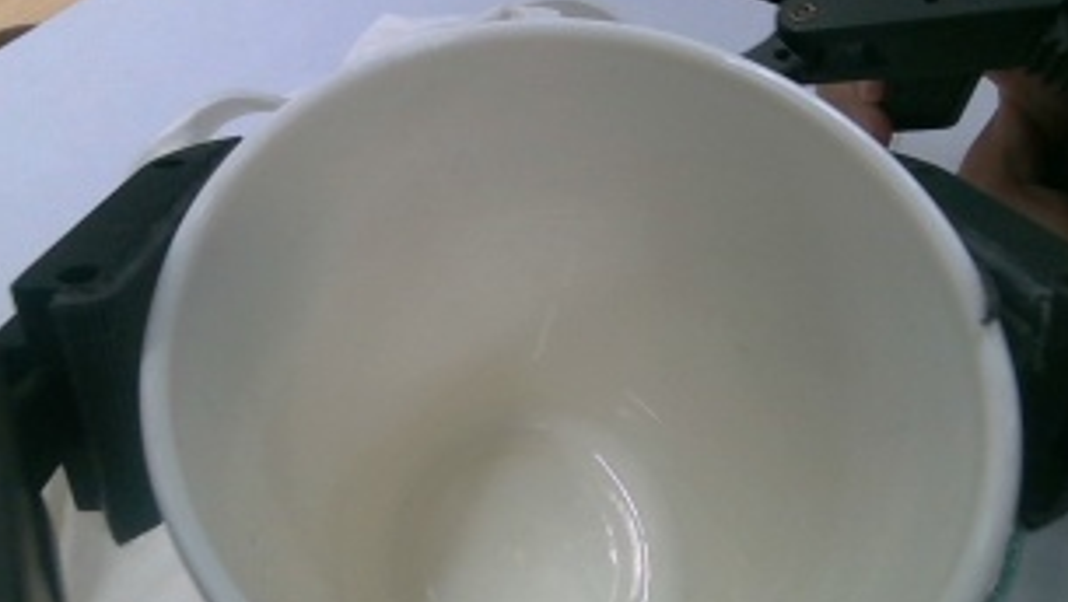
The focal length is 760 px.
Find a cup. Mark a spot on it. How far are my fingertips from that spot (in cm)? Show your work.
Where the fingertips would meet: at (516, 226), depth: about 10.8 cm
Cup: at (583, 365), depth: about 12.1 cm
Forward = object depth - fingertip depth = 12.1 - 10.8 = 1.3 cm
Right of the fingertips: about 1.1 cm
Down from the fingertips: about 2.2 cm
Total distance = sqrt(forward^2 + right^2 + down^2) = sqrt(1.3^2 + 1.1^2 + 2.2^2) = 2.8 cm
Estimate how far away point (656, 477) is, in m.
0.117
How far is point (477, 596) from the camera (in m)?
0.117
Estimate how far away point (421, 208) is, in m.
0.099
